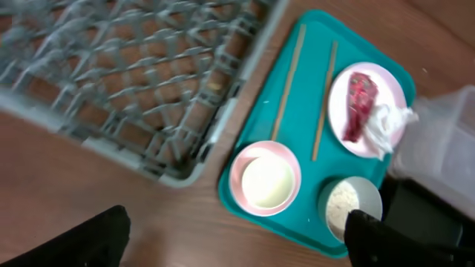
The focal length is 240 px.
- What's the horizontal offset of the small pale pink bowl near (263, 148) from the tool tip in this view? Use a full sentence.
- With respect to the gripper tips, the lateral displacement of the small pale pink bowl near (263, 148) is 4.0 cm right.
- Say how far the tool tip is from the teal plastic tray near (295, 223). Use a full sentence.
- The gap from the gripper tips to the teal plastic tray is around 39.1 cm.
- I need the approach-axis distance from the fingertips to the small pale pink bowl near (263, 148). Use a full sentence.
- Along the tool axis, the small pale pink bowl near (263, 148) sits beyond the tool tip by 27.0 cm.
